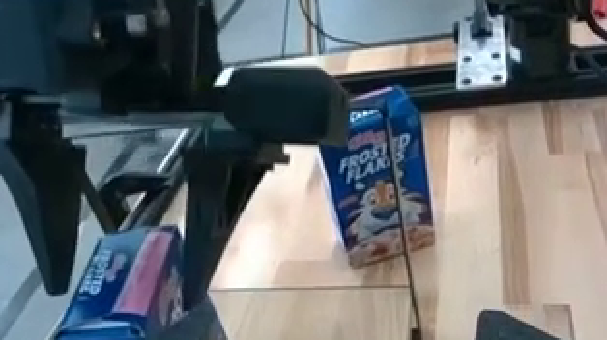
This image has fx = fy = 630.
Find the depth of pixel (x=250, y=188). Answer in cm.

28.0 cm

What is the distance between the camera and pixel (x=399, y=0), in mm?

3505 mm

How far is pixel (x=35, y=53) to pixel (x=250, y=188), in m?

0.108 m

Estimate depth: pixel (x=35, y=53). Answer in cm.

20.6 cm

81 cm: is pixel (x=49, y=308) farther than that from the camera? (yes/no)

yes

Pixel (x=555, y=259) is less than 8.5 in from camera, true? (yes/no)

no

